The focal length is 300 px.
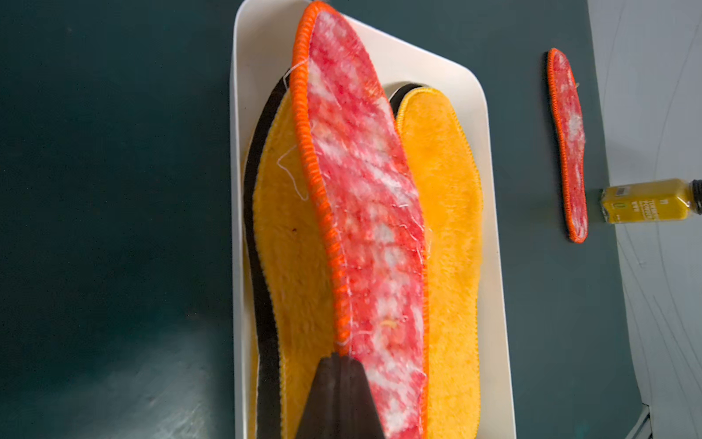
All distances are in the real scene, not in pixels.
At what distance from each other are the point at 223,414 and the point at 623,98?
2.167 feet

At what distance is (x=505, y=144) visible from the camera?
12.17 inches

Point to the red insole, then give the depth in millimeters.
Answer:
(363,191), 123 millimeters

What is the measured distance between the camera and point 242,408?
0.139m

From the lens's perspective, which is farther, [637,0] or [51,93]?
[637,0]

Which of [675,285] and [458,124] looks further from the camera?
[675,285]

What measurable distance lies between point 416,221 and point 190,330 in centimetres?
11.6

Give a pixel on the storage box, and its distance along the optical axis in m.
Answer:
[494, 273], 0.224 m

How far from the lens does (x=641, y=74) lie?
0.465 m

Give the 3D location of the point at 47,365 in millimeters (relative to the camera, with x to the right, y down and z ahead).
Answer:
(-115, 52, 110)

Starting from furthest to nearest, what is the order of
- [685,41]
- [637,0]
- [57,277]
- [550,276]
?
[637,0]
[685,41]
[550,276]
[57,277]

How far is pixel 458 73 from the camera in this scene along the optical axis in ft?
0.685

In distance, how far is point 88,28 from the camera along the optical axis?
122 millimetres

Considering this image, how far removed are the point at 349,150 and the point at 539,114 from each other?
34.0 centimetres

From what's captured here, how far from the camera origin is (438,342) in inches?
7.55

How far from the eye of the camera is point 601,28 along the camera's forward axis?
49.3 centimetres

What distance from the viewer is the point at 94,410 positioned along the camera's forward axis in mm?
117

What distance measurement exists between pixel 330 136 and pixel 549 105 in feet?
1.251

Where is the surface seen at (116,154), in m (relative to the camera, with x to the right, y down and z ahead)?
(-0.103, -0.027, 0.125)
